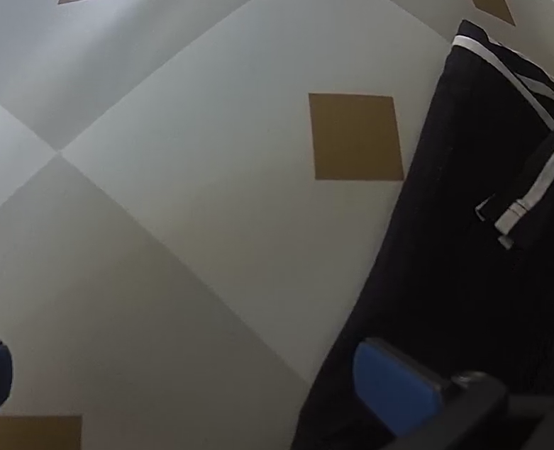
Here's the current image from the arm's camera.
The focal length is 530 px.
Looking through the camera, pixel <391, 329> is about 7 in away.
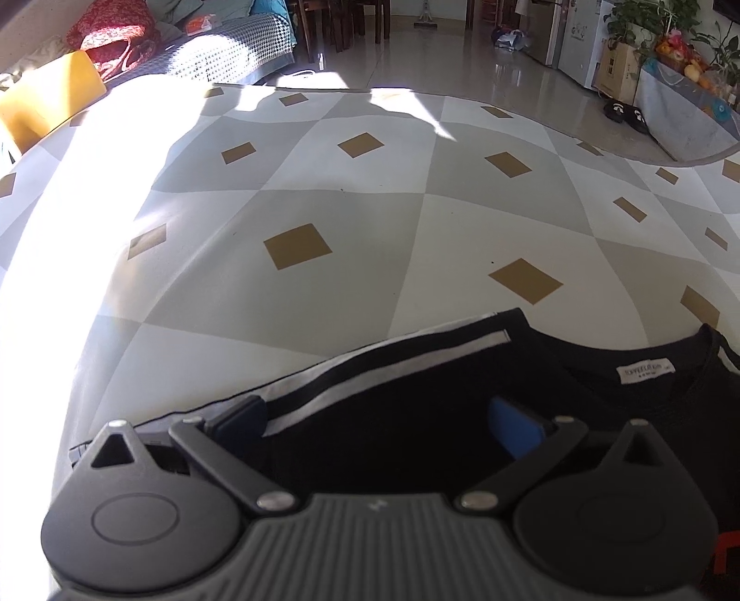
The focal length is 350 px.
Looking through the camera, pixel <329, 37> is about 66 in away.
